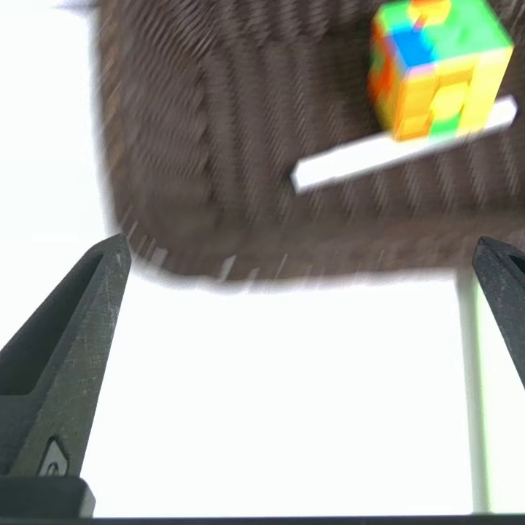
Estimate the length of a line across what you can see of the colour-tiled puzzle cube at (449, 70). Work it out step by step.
True size ≈ 8.0 cm
Edge pixels: (370, 70), (505, 70)
Size in pixels = 505 − 370 = 135 px
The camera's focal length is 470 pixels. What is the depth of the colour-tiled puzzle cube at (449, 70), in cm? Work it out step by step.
Distance from the camera = focal length × true size / size in pixels = 470 × 8.0 / 135 = 27.9 cm
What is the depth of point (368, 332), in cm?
31.1
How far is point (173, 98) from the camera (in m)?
0.29
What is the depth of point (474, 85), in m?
0.28
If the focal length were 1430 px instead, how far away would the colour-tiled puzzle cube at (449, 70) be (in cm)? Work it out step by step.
Distance from the camera = focal length × true size / size in pixels = 1430 × 8.0 / 135 = 84.7 cm
